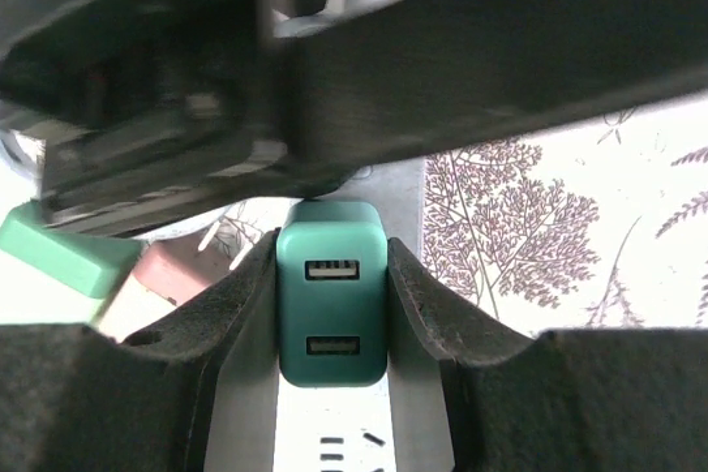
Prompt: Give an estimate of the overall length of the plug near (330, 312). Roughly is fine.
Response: 4 cm

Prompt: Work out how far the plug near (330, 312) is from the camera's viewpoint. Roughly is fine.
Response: 12 cm

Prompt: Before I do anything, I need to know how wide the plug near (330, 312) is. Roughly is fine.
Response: 2 cm

